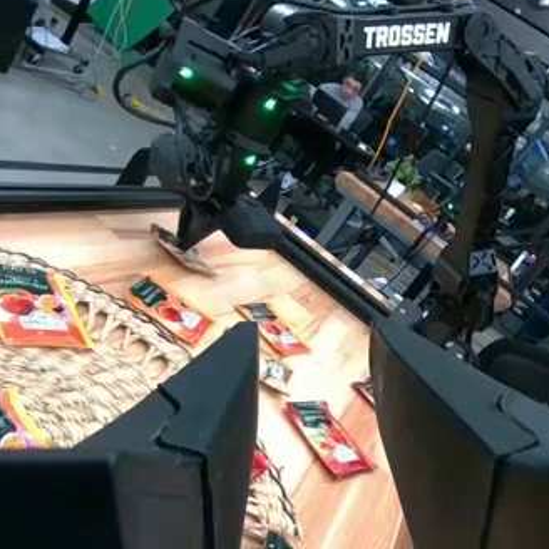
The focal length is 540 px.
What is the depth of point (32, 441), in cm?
27.3
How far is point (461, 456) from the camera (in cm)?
6.8
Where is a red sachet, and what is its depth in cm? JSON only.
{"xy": [327, 437], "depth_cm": 45.3}
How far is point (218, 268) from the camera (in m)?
0.627
